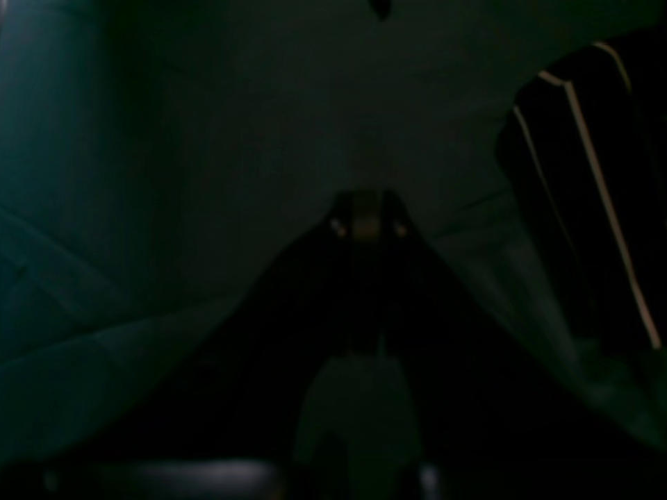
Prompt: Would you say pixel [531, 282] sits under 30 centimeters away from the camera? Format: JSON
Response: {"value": true}

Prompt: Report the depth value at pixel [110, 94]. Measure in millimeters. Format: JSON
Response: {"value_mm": 267}

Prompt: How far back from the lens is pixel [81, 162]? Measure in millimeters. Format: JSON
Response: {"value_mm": 263}

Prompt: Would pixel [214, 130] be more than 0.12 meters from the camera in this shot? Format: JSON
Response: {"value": true}

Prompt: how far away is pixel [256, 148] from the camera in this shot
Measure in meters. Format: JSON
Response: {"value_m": 0.243}

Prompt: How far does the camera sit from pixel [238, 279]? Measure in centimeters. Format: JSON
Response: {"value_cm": 23.2}

